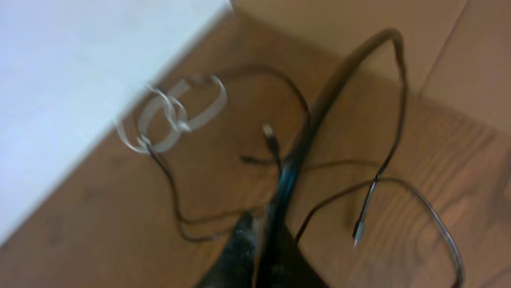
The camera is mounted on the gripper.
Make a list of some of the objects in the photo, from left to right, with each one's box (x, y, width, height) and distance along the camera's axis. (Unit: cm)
- white cable: [114, 75, 114, 79], 49.3 cm
- black cable: [148, 148, 95, 94], 40.4 cm
- black cable: [263, 124, 19, 52], 41.0 cm

